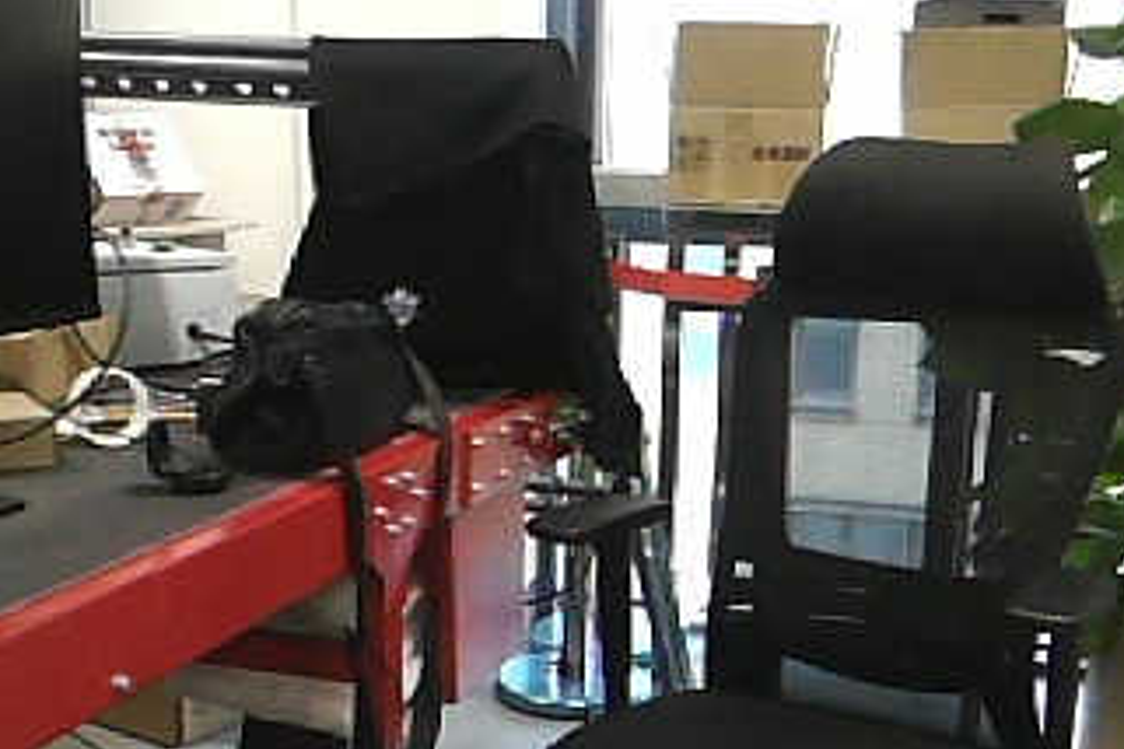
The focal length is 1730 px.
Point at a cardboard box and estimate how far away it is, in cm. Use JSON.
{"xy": [751, 85], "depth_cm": 279.0}
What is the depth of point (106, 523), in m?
1.58
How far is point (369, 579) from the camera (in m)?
1.83
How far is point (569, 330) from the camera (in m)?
2.21
